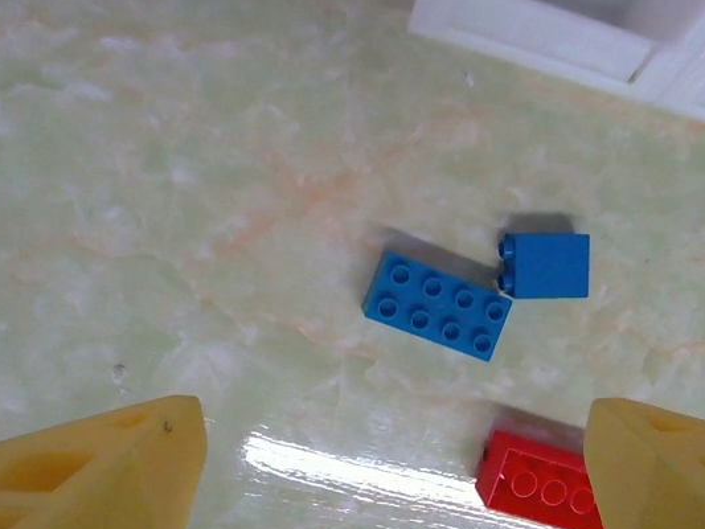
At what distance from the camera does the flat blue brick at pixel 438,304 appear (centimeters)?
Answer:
24.1 cm.
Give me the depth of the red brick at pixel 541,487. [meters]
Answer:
0.253 m.
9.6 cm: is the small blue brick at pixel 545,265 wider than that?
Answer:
No.
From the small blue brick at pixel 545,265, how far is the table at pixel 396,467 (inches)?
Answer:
5.0 in.
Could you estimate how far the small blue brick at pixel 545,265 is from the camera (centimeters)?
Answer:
25.2 cm.
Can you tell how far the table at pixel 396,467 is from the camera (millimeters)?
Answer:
262 mm.
